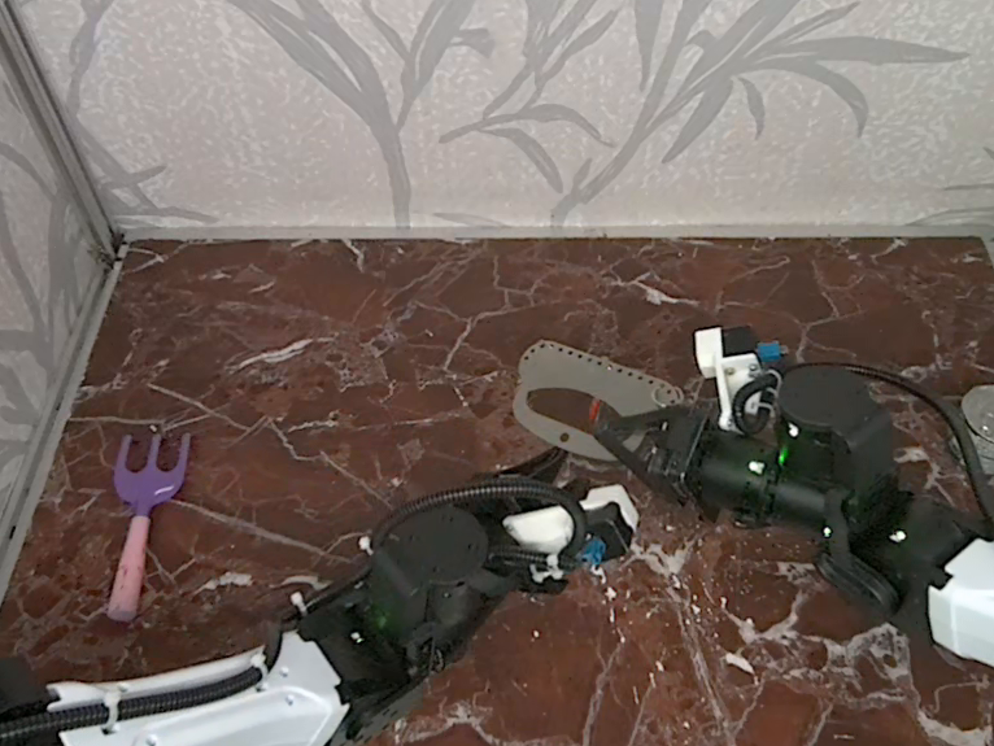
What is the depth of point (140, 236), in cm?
125.7
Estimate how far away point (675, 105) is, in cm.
114.5
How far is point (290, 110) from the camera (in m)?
1.14
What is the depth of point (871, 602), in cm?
59.6
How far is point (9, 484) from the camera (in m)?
1.06
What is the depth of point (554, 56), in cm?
108.5
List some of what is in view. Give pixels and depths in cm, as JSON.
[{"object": "purple pink toy rake", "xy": [155, 483], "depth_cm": 99.4}]
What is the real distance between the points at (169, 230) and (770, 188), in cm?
79.4
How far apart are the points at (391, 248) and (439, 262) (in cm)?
6.8
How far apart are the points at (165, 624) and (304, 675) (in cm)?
39.5
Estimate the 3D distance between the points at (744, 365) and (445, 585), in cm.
29.4
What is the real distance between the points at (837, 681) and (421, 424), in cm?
49.0
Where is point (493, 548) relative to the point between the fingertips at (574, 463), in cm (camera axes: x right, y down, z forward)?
-6.4, 4.6, -9.7
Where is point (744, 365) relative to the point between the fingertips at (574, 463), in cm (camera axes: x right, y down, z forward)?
12.9, -8.4, -4.9
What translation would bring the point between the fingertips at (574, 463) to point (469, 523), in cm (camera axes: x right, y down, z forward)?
-7.8, 1.3, -16.7
